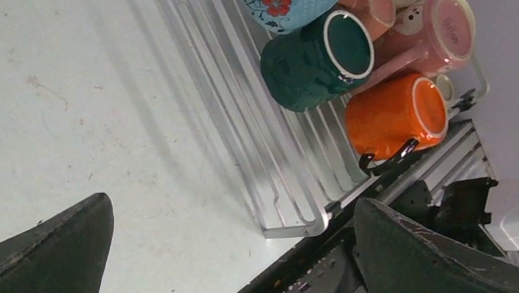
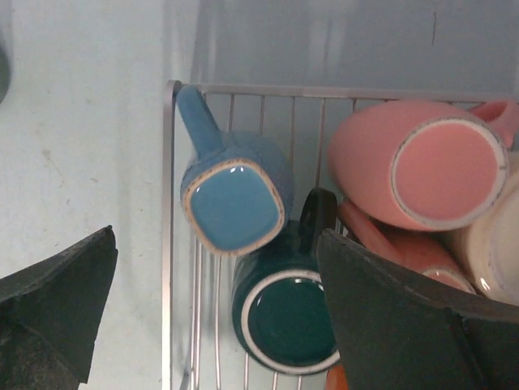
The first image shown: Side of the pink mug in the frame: right.
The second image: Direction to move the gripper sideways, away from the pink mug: left.
